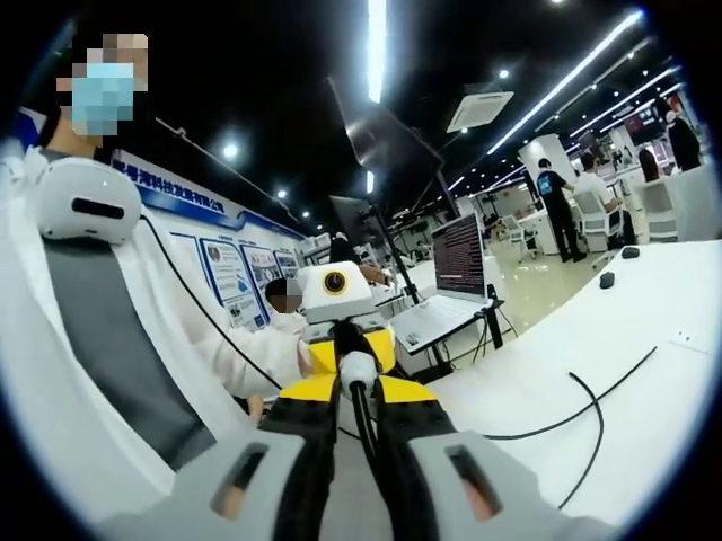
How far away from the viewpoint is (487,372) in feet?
1.629

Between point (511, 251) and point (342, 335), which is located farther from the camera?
point (511, 251)

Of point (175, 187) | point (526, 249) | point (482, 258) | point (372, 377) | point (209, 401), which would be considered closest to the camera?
point (372, 377)

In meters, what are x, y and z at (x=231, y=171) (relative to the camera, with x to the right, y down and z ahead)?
(-1.696, -1.304, 2.592)

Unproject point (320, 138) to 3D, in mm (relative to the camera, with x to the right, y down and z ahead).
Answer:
(-531, -1762, 2764)

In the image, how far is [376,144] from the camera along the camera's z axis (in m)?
0.641

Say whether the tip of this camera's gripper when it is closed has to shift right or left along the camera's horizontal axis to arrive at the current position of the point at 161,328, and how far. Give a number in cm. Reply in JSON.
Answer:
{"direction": "left", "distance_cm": 23.8}

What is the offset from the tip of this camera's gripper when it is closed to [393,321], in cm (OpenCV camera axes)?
(10.6, 11.3, 67.5)

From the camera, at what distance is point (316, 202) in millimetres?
4677

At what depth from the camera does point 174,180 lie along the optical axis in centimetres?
169.3

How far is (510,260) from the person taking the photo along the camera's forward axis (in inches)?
166.80

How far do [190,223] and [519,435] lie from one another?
2547 mm

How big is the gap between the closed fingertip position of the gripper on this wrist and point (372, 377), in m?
0.014

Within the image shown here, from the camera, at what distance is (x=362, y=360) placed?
0.401 ft

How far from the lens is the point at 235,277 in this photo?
2228 millimetres

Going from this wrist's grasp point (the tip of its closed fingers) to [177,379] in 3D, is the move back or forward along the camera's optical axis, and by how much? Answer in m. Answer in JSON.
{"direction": "forward", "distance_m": 0.056}

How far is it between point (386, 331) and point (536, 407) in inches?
15.37

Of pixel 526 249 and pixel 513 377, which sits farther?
pixel 526 249

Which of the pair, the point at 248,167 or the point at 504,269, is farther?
the point at 504,269

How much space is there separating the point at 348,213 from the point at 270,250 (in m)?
2.176

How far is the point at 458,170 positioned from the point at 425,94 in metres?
2.736

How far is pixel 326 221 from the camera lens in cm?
495.0

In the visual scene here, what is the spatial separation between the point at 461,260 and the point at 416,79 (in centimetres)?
262.0

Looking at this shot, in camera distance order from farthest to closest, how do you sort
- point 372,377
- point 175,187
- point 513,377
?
point 175,187 > point 513,377 > point 372,377

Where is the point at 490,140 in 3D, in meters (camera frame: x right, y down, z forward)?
(2.839, -2.884, 4.089)

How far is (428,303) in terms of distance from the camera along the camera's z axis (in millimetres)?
819

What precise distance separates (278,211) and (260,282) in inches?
71.62
